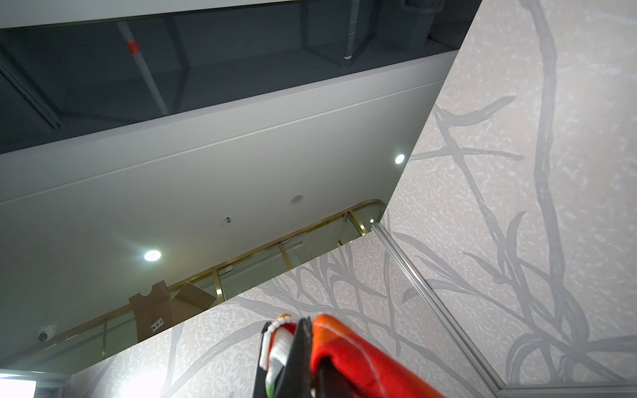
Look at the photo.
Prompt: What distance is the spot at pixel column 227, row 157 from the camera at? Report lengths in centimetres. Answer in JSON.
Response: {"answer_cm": 164.6}

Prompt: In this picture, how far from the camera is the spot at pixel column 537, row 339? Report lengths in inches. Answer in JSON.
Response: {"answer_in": 19.1}

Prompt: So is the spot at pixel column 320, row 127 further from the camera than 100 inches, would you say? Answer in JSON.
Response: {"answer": false}

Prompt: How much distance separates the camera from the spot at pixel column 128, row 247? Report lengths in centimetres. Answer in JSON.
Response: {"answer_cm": 177.3}

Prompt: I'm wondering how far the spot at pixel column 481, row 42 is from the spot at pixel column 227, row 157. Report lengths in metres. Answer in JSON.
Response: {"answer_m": 1.542}

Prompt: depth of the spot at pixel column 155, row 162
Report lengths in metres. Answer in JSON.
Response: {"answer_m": 1.427}

